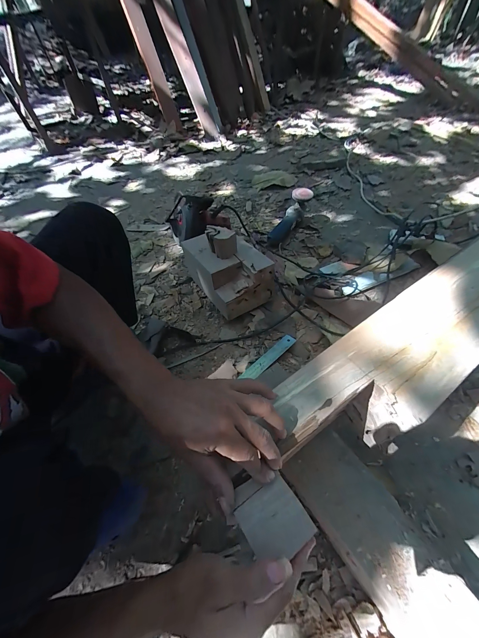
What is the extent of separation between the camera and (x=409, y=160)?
135.0 cm

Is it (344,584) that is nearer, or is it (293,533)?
(293,533)

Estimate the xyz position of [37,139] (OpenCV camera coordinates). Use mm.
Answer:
(-1368, -1219, 1688)

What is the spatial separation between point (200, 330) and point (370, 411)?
0.508m

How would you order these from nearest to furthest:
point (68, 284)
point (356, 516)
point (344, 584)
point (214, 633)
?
point (214, 633), point (68, 284), point (356, 516), point (344, 584)

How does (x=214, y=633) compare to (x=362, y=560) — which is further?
(x=362, y=560)

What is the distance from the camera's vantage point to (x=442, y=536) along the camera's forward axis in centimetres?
46.7

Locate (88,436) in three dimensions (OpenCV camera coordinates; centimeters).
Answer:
(-35.6, 27.8, 58.7)

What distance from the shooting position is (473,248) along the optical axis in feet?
1.523

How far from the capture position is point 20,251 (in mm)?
238

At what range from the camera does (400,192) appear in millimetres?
1197

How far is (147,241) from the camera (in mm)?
1028

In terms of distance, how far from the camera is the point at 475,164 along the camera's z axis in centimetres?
133.4

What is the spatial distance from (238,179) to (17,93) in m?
1.473

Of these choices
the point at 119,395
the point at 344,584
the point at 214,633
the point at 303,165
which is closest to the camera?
the point at 214,633

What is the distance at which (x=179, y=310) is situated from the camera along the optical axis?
799 millimetres

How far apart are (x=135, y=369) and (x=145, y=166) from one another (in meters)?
1.635

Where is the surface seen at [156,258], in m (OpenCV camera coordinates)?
(-0.321, -0.235, 0.966)

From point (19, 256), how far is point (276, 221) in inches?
38.31

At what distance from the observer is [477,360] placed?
334mm

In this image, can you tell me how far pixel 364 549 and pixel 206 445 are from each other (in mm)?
324

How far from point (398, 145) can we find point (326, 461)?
182.6 cm

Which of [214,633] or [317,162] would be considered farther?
[317,162]
